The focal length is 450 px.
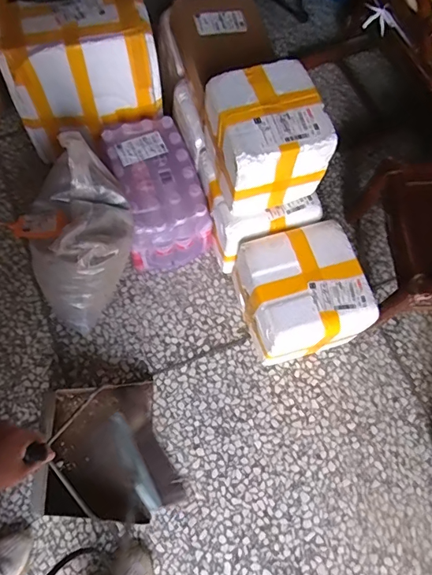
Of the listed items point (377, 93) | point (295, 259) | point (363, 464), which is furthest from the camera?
point (377, 93)

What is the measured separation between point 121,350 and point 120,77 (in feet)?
2.346

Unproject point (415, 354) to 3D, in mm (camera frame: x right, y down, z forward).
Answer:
(566, 190, 1276)

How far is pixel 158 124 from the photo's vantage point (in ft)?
3.988

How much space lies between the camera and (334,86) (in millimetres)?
1514

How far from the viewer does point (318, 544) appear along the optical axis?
109.9 cm

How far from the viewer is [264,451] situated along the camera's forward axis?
1173 millimetres

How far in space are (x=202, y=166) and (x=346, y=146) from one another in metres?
0.622

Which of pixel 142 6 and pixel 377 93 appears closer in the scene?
pixel 142 6

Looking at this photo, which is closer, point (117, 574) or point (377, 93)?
point (117, 574)

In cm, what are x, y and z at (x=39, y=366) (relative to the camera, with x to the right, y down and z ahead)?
(-48.2, 21.6, 122.2)

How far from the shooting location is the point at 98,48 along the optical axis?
1060 millimetres

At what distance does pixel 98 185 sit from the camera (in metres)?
1.050

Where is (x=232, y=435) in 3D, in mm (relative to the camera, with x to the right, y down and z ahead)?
(43, 391, 1182)

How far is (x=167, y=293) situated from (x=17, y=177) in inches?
24.01

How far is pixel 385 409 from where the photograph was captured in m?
1.218

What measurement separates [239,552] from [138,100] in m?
1.175

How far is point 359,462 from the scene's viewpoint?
1.170 metres

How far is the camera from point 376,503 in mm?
1139

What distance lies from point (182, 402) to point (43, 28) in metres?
1.001

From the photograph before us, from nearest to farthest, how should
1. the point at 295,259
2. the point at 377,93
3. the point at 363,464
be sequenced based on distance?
the point at 295,259, the point at 363,464, the point at 377,93

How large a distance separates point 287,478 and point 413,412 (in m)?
0.389

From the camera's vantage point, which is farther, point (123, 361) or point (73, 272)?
point (123, 361)
